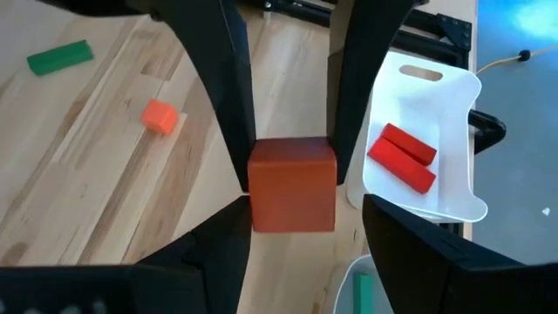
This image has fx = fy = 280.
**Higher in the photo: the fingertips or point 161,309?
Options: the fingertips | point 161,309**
the fingertips

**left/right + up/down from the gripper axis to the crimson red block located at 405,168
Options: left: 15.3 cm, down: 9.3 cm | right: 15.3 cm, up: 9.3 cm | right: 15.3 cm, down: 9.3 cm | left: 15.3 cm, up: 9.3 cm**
right: 15.3 cm, down: 9.3 cm

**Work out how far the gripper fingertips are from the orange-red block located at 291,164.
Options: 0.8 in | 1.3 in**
0.8 in

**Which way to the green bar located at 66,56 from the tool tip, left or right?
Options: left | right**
left

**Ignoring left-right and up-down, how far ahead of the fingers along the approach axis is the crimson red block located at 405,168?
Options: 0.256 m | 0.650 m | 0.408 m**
0.256 m

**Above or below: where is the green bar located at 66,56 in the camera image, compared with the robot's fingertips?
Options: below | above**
above

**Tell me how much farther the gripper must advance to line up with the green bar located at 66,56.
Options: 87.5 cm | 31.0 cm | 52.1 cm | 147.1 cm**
31.0 cm

